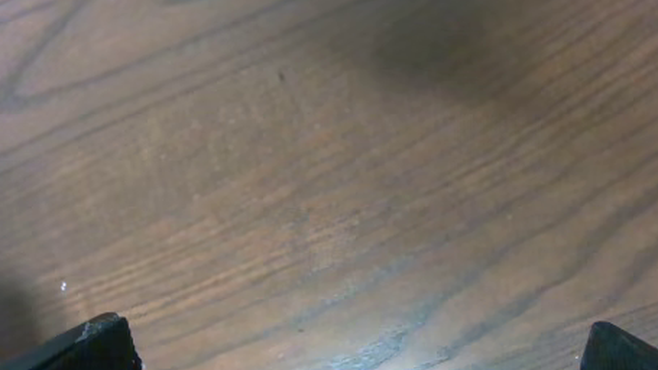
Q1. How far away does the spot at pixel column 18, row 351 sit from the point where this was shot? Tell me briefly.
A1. It's roughly 29.5 cm from the lens.

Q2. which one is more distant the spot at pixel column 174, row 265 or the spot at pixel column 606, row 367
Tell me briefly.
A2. The spot at pixel column 174, row 265, by depth.

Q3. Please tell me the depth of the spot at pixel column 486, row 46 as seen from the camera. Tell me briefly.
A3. 23.7 cm or so.

